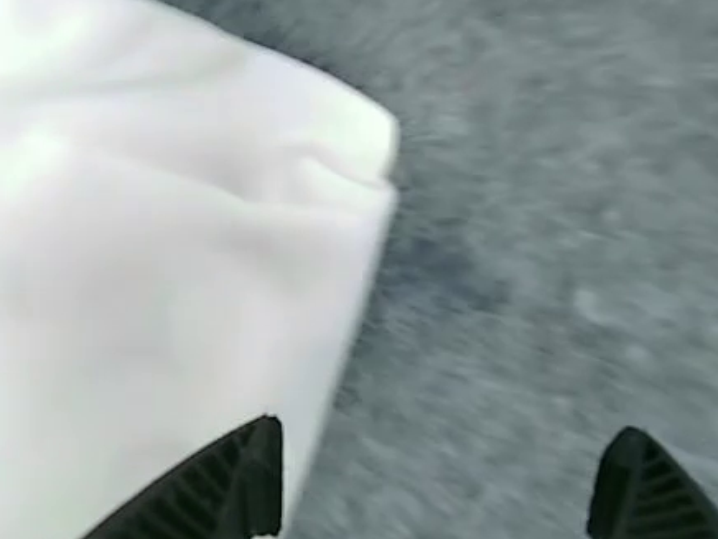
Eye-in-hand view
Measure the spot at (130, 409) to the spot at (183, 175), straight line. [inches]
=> 2.6 inches or so.
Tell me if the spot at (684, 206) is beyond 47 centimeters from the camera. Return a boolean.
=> false
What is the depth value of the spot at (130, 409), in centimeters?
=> The camera is 20.0 centimeters from the spot at (130, 409).
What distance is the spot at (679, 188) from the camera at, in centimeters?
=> The spot at (679, 188) sits about 20.5 centimeters away.
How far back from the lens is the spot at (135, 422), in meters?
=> Looks like 0.199 meters.
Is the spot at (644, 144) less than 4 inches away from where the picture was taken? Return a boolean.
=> false
